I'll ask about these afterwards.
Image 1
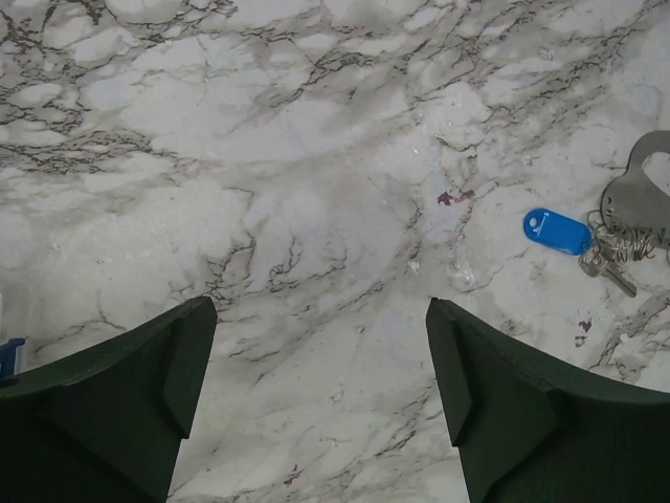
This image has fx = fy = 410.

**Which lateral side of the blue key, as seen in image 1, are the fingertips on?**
Left

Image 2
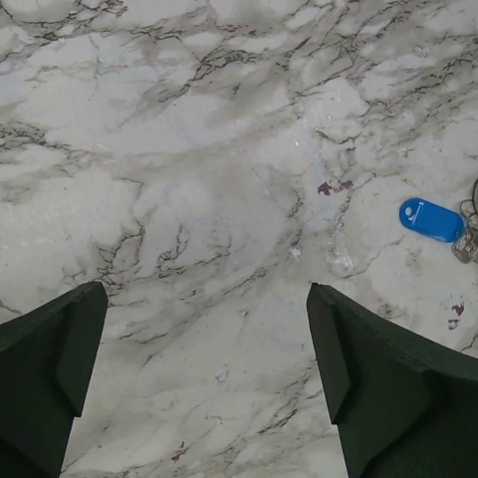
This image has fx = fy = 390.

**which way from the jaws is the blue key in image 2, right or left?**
Right

